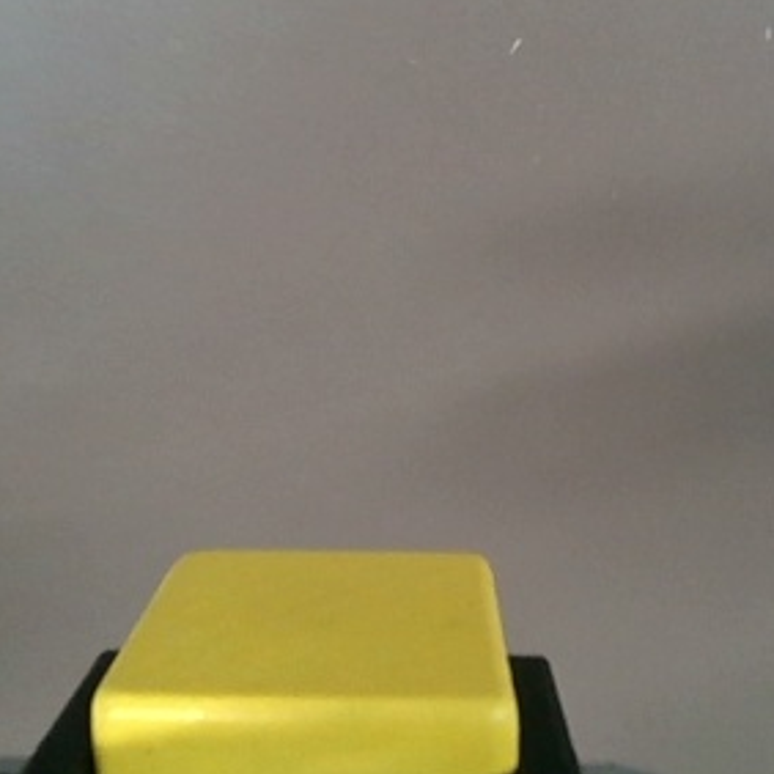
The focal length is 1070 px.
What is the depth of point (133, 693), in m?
0.13
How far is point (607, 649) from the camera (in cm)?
48.4
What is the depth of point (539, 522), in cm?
46.7
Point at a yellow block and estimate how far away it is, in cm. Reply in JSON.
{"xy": [311, 734], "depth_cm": 12.6}
